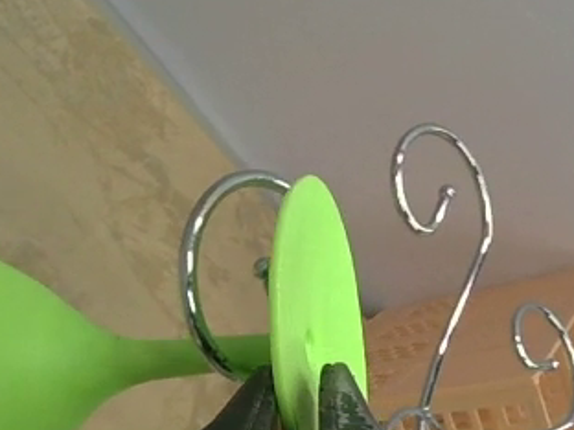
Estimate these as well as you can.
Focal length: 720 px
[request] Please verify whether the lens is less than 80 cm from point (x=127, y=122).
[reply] Yes.
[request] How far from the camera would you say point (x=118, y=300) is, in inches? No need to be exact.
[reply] Depth: 22 in.
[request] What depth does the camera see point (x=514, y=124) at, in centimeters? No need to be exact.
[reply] 64 cm or so.
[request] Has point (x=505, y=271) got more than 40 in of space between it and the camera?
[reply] No.
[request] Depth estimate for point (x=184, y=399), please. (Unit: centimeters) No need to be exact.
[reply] I'd say 58 cm.
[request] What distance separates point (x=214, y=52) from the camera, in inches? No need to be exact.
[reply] The depth is 26 in.
